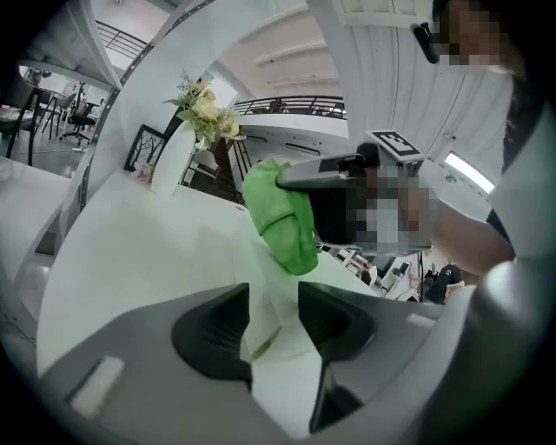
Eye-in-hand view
Input: The table at (x=174, y=252) is how far from the camera? Write n/a for anything that's not in the picture.
Output: Approximately 155 mm.
Input: How far from the camera would you say the surface at (x=264, y=133) is?
Output: Approximately 4173 mm.
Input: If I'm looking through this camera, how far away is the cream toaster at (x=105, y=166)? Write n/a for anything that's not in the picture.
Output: n/a
Input: Please estimate how far the surface at (x=326, y=129) lies from the surface at (x=255, y=196).
Output: Approximately 3111 mm.
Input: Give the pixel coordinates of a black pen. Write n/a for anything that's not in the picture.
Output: n/a
